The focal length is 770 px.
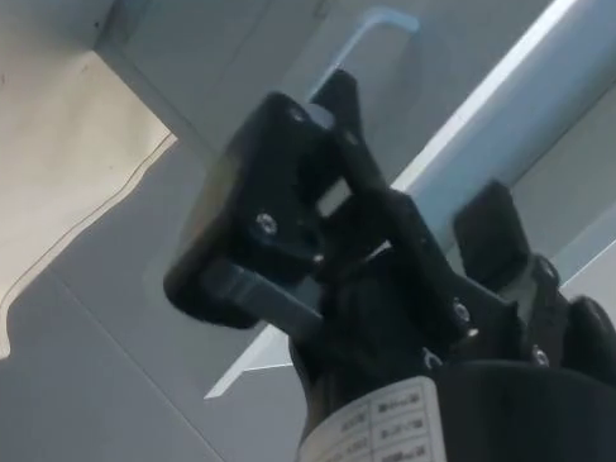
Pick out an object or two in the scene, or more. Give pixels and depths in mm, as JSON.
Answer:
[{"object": "handle", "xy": [373, 37], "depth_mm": 287}]

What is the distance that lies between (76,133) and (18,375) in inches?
35.63

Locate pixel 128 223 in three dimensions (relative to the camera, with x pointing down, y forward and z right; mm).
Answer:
(-14, 1393, -325)

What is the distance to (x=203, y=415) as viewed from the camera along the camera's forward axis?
1339 millimetres

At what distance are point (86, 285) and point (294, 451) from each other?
1.574ft

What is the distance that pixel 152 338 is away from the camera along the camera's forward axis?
53.93 inches

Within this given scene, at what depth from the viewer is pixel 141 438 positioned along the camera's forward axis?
1357 mm

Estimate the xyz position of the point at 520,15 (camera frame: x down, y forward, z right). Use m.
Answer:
(-0.071, 0.259, 0.070)

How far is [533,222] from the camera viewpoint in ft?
1.487

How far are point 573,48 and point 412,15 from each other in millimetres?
198

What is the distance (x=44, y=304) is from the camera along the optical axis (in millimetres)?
1413

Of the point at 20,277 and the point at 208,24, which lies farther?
the point at 20,277

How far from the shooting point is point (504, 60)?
0.864 ft

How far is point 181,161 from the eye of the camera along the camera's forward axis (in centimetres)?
138.5

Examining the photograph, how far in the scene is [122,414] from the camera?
4.488 feet

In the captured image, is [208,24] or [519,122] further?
[208,24]

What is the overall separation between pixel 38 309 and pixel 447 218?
111.5cm

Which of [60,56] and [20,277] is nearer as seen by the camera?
[60,56]
